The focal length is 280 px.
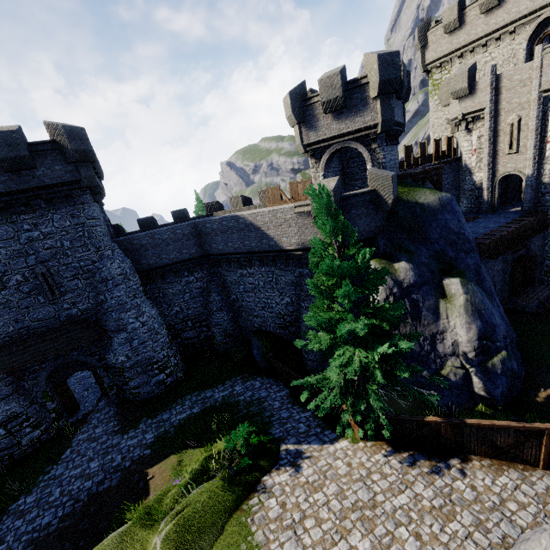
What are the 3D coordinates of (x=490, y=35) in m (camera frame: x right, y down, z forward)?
(18.32, -20.37, 23.41)

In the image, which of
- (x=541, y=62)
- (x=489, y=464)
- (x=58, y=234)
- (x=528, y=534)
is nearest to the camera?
(x=528, y=534)

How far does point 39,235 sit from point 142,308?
701 centimetres

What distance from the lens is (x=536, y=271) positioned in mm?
20359

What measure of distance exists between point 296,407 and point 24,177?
1889cm

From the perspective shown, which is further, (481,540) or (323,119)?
(323,119)

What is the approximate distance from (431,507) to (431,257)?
11.2 m

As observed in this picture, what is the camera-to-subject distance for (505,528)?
788 centimetres

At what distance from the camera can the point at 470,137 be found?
23.9m

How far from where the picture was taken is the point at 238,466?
403 inches

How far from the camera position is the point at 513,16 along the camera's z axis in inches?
858

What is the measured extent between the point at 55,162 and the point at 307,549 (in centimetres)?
2027

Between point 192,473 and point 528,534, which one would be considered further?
point 192,473

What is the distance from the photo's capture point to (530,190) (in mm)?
21141

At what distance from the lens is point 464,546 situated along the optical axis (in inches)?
293

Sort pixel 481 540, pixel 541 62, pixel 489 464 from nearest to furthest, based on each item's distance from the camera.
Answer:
pixel 481 540 → pixel 489 464 → pixel 541 62

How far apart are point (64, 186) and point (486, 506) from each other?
75.9 feet

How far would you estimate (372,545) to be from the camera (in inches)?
300

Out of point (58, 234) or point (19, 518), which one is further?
point (58, 234)

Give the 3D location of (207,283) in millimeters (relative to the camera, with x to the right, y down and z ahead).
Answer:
(-5412, 655, 22062)

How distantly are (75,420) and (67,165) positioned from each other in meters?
16.1

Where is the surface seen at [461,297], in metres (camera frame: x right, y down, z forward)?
(9.55, 1.16, 14.05)

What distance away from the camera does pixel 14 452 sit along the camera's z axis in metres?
15.9
